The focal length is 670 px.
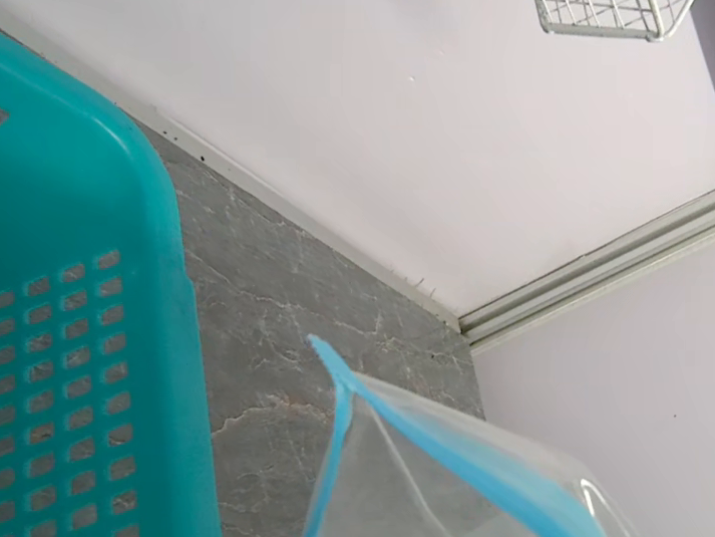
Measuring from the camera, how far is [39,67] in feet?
0.900

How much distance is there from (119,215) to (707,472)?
23.00 inches

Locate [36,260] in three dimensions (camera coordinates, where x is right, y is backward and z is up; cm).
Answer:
(-11.0, -29.9, 0.2)

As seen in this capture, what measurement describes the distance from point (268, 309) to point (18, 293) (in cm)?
21.8

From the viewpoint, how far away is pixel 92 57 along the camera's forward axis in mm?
493

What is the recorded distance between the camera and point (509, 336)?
0.807 m

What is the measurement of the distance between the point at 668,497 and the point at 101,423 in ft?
1.879

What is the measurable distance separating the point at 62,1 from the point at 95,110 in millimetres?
216

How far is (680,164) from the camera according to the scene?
644 millimetres

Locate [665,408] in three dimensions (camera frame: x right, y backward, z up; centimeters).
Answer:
(32.8, -66.5, -14.0)

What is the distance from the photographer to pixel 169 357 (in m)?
0.260

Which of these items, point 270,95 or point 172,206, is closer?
point 172,206

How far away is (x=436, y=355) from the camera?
69.1 cm

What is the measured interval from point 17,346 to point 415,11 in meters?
0.321

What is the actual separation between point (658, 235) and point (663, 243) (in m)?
0.012

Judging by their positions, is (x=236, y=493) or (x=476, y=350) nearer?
(x=236, y=493)

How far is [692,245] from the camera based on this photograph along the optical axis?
698 millimetres

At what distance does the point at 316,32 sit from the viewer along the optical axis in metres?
0.496

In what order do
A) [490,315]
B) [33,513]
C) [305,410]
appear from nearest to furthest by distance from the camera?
[33,513] < [305,410] < [490,315]

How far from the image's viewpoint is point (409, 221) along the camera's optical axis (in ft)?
2.204

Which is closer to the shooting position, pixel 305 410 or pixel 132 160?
pixel 132 160

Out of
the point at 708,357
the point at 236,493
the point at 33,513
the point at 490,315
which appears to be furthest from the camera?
the point at 490,315

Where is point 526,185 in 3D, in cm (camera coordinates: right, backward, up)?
(16.6, -64.7, 7.7)
